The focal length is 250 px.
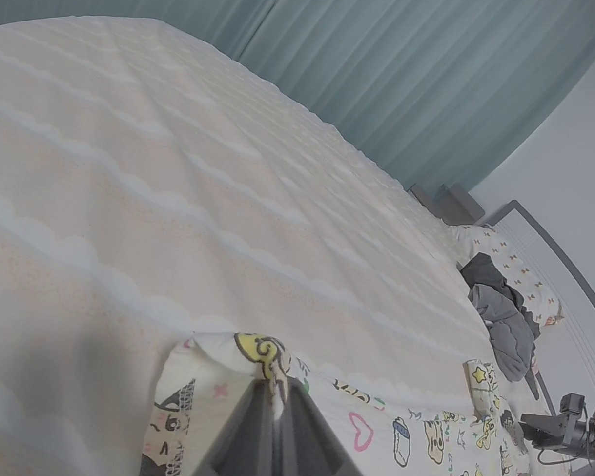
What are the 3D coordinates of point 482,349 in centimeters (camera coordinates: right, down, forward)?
(39.1, 22.6, 43.8)

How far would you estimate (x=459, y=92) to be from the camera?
1.142 meters

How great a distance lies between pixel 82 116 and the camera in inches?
6.16

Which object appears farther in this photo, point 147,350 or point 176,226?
point 176,226

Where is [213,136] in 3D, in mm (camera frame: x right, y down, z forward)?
(-95, -119, 272)

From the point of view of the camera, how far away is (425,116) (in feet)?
4.048

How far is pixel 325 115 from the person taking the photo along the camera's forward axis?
3.858 feet

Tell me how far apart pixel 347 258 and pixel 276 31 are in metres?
1.087

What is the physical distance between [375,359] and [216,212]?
0.179m

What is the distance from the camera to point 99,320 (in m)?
0.088

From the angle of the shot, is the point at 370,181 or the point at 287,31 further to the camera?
the point at 287,31

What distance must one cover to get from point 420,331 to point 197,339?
287 millimetres

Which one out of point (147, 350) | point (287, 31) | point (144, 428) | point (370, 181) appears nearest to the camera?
point (144, 428)

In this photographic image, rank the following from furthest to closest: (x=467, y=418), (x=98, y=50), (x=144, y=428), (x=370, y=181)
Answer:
(x=370, y=181), (x=98, y=50), (x=467, y=418), (x=144, y=428)

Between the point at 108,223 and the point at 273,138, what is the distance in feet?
1.095

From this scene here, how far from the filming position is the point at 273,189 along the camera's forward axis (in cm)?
27.5

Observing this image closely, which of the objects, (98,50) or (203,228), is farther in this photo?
(98,50)

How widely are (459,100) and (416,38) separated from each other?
43.8 cm

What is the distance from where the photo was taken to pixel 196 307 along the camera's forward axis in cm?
12.7

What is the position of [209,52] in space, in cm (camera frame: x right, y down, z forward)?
(-26.1, -57.8, 64.9)

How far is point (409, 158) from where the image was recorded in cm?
141.5

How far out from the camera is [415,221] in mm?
761

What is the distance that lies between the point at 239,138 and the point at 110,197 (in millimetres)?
206
